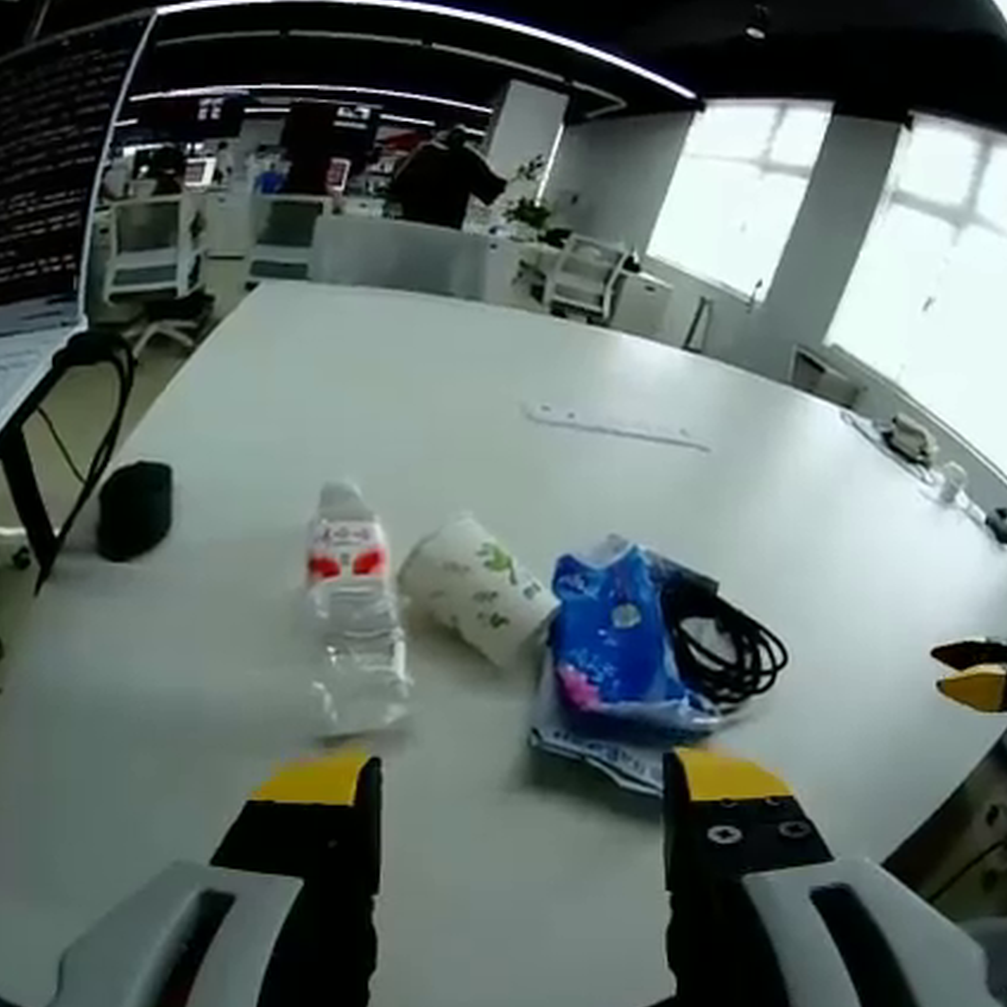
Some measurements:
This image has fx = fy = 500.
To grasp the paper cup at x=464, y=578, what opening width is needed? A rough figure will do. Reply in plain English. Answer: A grasp on the paper cup at x=464, y=578 requires a jaw opening of about 2 inches.
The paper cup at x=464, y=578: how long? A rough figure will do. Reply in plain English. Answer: The length of the paper cup at x=464, y=578 is about 3 inches.
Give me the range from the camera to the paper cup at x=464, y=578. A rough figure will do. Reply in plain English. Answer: From the look of it, the paper cup at x=464, y=578 is 11 inches from the camera.
